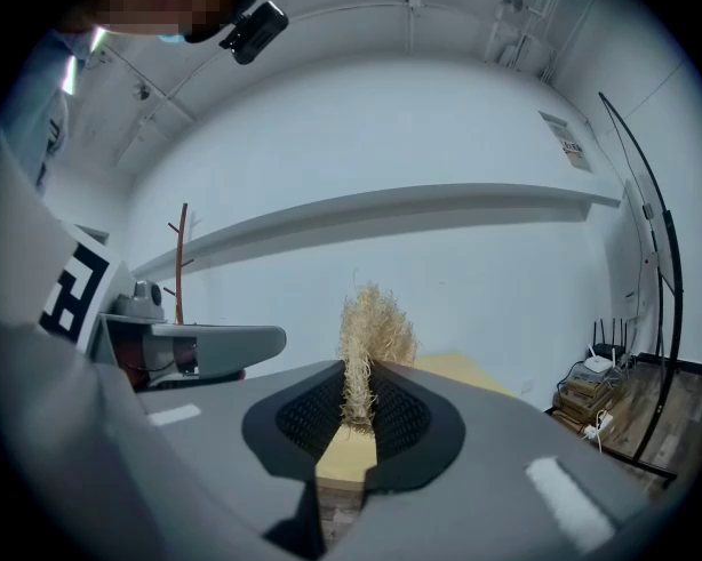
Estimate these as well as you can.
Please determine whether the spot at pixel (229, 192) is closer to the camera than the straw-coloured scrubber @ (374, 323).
Nope
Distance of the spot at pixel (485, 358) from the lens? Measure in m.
0.67 metres
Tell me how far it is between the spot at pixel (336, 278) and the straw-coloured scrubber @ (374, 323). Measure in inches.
29 inches
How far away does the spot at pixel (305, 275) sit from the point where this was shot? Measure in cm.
86 centimetres
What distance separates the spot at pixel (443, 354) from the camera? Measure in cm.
67 centimetres
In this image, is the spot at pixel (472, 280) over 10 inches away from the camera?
Yep
